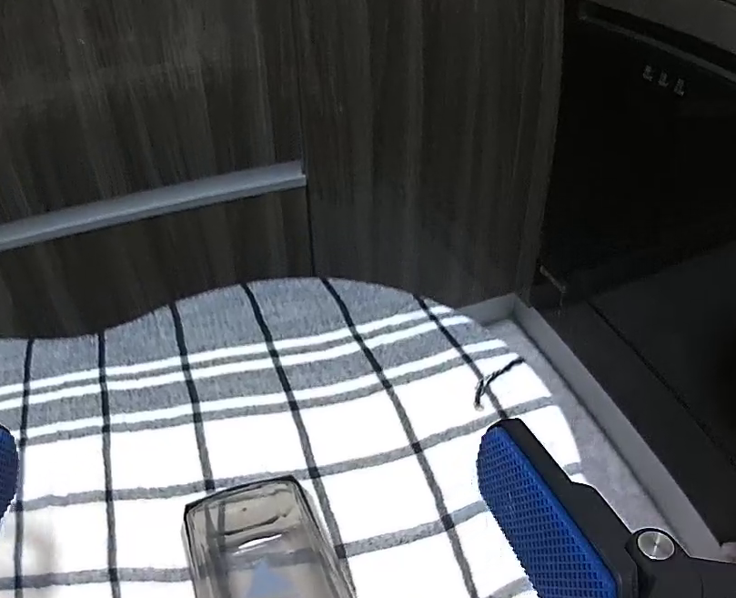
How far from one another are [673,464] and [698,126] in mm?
474

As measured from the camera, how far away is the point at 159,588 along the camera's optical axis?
25.3 centimetres

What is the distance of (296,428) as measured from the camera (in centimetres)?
34.4

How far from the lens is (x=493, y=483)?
0.361 feet

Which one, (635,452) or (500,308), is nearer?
(635,452)

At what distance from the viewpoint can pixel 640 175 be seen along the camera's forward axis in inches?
27.08

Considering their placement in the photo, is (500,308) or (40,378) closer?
(40,378)

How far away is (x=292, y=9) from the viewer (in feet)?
2.044

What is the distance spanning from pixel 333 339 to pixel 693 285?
51.7 centimetres

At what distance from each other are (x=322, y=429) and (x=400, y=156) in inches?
21.61

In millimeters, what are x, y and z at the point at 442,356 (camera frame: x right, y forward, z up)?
(53, 393, -40)

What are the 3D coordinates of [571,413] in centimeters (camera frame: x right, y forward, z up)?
(37.6, 96.1, -20.7)

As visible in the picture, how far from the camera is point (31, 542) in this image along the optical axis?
260mm

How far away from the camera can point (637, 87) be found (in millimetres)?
637

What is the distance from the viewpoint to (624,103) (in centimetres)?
67.2

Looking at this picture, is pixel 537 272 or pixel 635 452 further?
pixel 537 272

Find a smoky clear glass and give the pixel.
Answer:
(270,587)

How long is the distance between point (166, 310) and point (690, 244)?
0.621m
